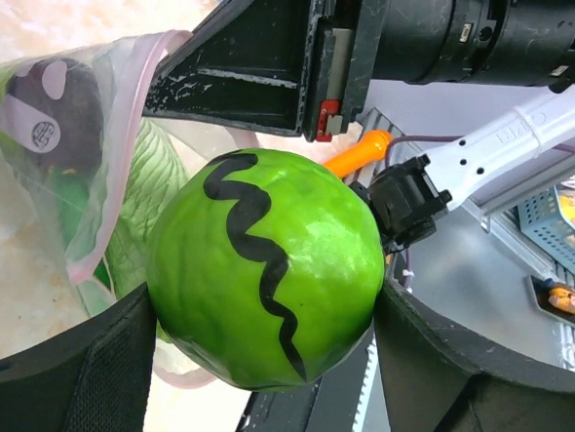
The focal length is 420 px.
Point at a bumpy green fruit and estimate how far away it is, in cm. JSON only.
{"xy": [264, 268], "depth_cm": 10.9}
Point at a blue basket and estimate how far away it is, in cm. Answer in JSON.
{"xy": [551, 231], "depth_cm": 82.9}
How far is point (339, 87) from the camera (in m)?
0.18
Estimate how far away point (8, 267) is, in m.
0.35
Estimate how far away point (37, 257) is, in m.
0.36
